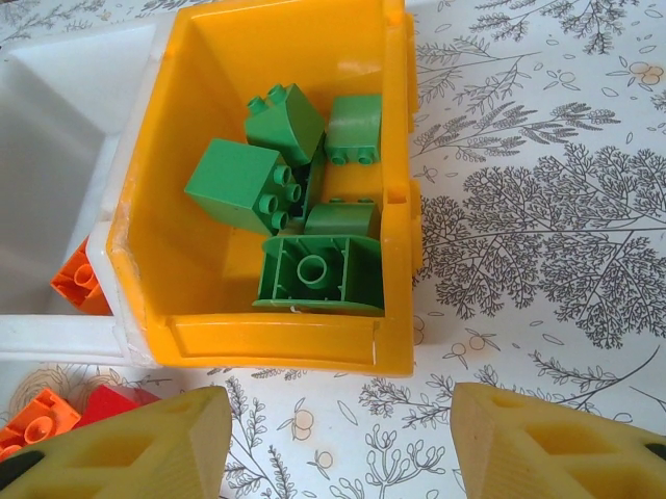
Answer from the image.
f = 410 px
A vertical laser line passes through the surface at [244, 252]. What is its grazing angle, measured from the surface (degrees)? Approx. 89 deg
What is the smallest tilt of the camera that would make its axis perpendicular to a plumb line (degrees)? Approx. 63 deg
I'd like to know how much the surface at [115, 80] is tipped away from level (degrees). Approx. 89 deg
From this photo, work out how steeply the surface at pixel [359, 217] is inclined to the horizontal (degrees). Approx. 24 deg
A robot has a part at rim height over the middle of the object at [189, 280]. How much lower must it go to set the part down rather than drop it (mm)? Approx. 76 mm
